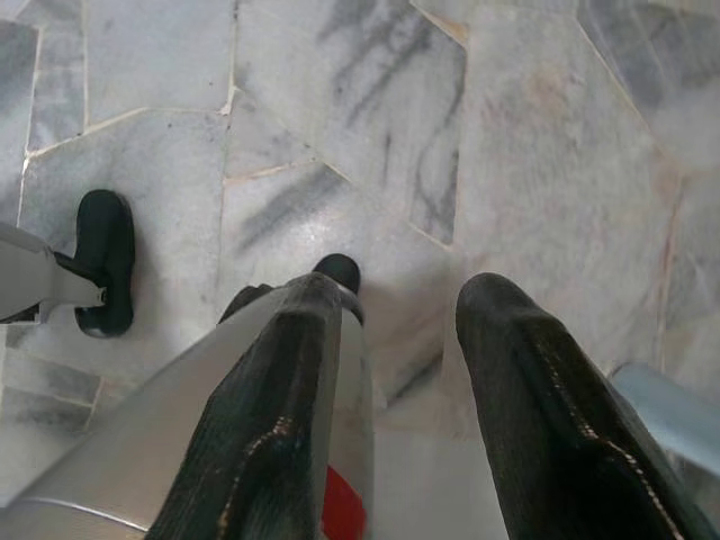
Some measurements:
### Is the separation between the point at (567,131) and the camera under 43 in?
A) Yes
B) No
A

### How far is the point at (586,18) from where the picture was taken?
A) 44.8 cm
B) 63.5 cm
B

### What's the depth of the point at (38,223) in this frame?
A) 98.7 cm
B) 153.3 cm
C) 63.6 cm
C

